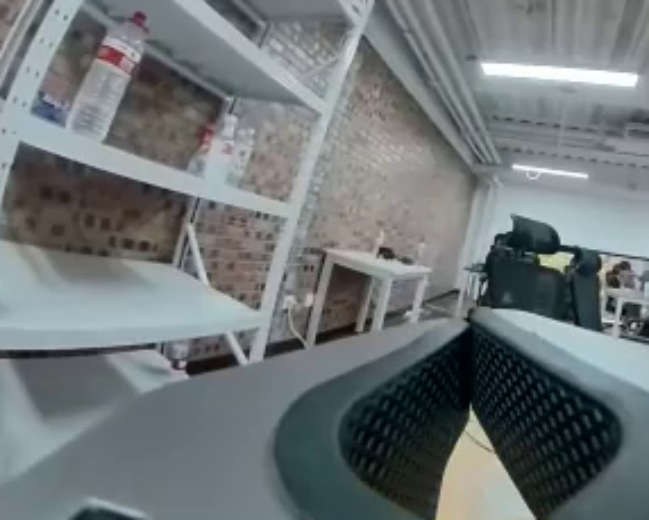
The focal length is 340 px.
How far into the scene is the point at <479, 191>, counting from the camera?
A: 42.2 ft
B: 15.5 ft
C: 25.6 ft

B

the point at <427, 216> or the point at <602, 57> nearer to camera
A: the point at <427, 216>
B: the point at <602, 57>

B

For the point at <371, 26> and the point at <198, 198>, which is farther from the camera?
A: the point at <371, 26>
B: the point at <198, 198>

A

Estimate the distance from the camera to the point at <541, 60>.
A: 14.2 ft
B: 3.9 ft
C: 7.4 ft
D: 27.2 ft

C

